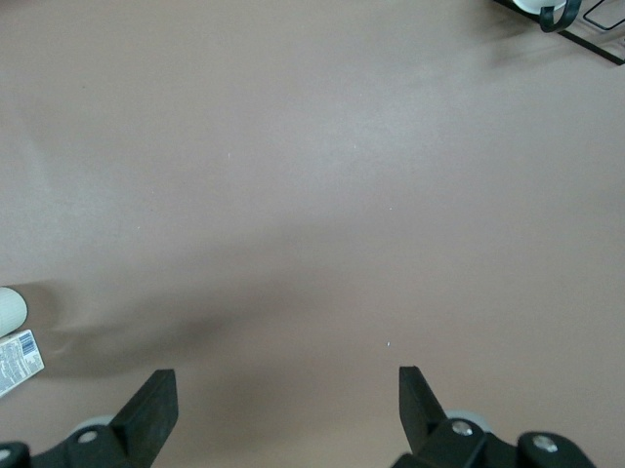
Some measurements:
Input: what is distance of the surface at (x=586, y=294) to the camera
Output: 0.605m
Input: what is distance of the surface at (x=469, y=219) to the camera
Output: 0.590m
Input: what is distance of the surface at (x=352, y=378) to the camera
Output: 0.633m
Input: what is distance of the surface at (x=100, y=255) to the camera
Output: 0.608m
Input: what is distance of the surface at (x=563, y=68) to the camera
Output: 0.553m
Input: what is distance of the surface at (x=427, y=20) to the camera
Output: 0.546m
